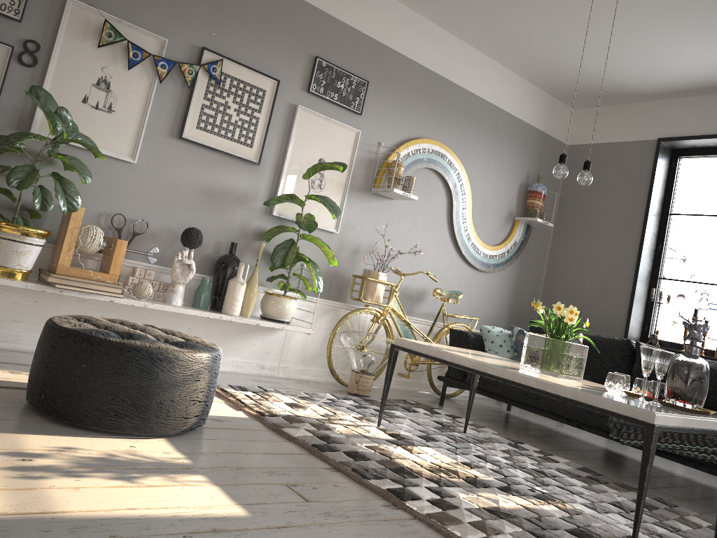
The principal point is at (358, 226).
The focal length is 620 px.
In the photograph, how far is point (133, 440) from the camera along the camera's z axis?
7.38 ft

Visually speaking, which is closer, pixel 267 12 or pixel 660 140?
pixel 267 12

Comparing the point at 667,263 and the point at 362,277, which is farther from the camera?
the point at 667,263

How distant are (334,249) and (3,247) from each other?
2228mm

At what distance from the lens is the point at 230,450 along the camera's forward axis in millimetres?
2387

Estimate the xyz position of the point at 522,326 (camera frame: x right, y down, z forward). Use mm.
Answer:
(1602, 970, 6045)

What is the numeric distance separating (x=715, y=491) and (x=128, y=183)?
3960 mm

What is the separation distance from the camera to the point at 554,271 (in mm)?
6119

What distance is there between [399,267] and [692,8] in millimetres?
2757

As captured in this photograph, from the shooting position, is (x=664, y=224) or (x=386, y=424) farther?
(x=664, y=224)

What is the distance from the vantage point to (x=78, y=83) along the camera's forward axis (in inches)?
138

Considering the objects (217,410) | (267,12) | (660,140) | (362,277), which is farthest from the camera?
(660,140)

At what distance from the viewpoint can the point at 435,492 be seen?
2.35 meters

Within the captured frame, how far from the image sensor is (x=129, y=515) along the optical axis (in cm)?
163

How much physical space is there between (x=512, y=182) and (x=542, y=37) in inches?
55.5

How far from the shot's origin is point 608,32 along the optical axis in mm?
4662

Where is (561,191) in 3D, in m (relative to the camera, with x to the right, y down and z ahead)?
(2.05, -0.36, 6.28)

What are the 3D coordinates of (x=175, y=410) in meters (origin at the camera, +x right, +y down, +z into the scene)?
(-0.70, 0.70, 2.35)

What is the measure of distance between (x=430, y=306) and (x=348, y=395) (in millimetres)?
1328

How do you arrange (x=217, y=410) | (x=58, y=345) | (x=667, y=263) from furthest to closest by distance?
(x=667, y=263), (x=217, y=410), (x=58, y=345)

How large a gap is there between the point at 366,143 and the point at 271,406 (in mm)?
2269

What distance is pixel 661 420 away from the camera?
2.24 metres

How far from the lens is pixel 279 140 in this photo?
4.31 metres
